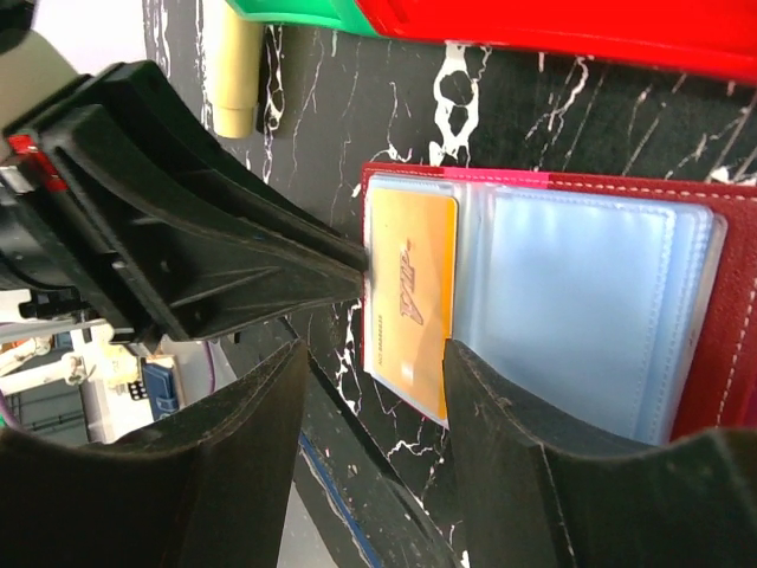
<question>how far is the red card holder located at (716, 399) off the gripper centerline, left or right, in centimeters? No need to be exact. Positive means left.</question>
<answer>-8</answer>
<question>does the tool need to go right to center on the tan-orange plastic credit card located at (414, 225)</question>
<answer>Yes.</answer>
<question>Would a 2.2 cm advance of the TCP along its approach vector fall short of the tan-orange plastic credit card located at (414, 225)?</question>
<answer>Yes.</answer>
